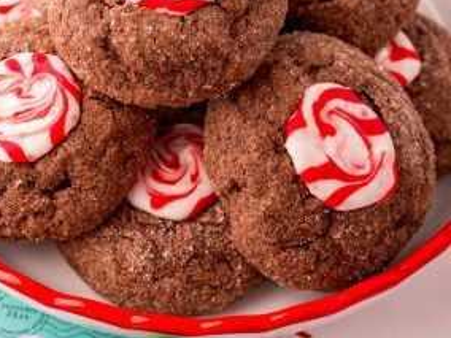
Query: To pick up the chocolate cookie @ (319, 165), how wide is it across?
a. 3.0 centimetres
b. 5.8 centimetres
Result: b
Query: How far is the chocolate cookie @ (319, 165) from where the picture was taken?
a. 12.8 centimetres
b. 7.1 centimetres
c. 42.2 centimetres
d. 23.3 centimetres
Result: c
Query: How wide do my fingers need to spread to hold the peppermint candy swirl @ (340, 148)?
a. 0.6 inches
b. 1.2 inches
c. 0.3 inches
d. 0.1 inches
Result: b
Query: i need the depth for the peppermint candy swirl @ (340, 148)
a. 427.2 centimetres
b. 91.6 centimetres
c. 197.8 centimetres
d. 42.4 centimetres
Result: d
